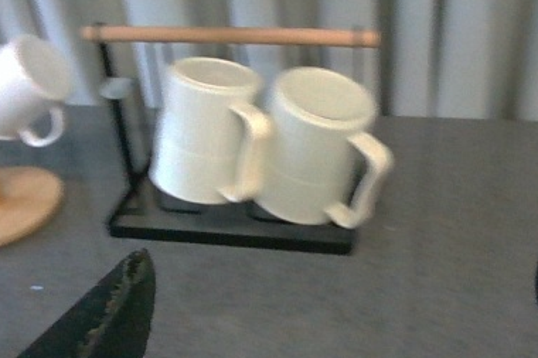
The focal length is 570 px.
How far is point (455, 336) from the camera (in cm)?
40.1
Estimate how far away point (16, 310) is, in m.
0.447
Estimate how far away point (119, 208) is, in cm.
54.2
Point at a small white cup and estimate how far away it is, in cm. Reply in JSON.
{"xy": [213, 136], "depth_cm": 42.3}
